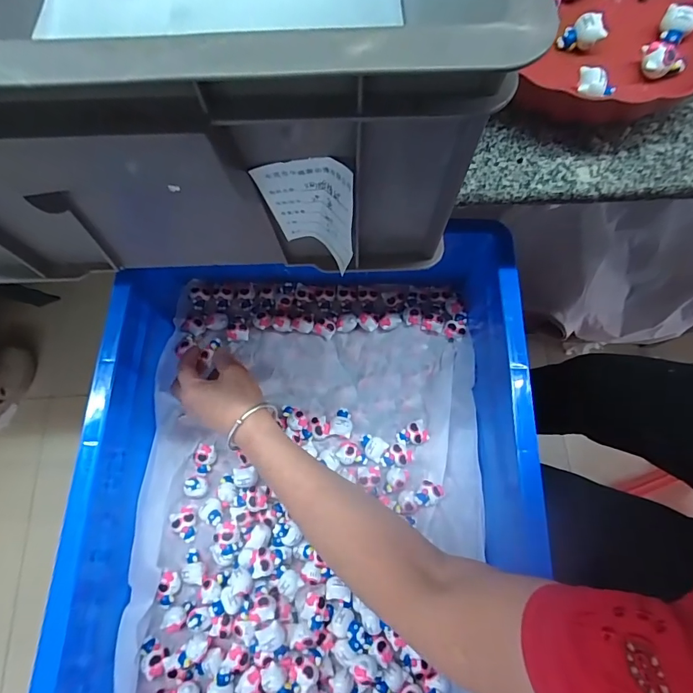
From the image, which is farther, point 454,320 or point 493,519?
point 454,320

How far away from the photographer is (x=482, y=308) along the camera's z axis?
50.2 centimetres

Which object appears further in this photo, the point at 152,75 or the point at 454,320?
the point at 454,320

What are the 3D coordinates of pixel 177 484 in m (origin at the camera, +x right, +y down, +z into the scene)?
(-0.187, 0.153, 0.471)

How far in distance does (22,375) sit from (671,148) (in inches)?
49.77

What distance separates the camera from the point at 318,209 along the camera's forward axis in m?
0.248

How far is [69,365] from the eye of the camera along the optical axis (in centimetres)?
101.1

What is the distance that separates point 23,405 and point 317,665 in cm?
98.4

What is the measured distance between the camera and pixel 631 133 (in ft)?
1.128

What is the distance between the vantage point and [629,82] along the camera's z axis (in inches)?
14.16

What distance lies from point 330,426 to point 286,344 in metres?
0.119

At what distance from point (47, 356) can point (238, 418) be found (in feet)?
2.880

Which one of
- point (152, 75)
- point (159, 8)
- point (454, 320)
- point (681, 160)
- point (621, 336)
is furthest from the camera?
point (621, 336)

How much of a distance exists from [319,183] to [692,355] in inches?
44.41

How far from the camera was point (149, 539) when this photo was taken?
1.429ft

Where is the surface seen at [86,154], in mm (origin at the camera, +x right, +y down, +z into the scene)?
(-108, -80, 177)

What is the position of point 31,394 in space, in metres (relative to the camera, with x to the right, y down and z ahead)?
(-0.758, 0.116, 1.024)

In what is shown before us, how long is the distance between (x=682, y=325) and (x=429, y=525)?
2.542 ft

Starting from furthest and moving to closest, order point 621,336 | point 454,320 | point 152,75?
point 621,336 → point 454,320 → point 152,75

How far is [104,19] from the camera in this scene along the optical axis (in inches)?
15.93

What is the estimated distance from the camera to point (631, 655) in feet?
0.629

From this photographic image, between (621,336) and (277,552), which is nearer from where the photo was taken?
(277,552)

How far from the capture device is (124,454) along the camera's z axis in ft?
1.564
